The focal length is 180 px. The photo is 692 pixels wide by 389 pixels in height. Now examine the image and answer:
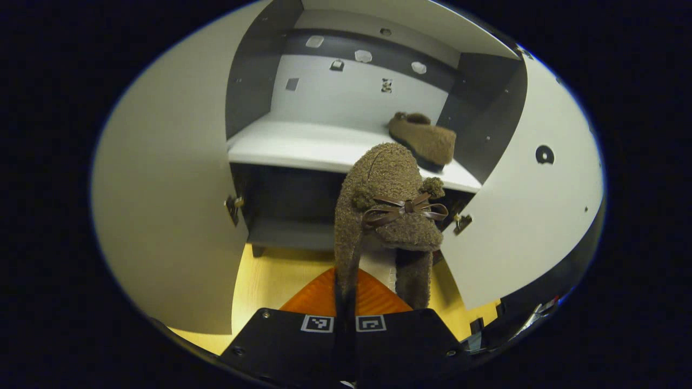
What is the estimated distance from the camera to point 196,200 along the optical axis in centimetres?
13.5
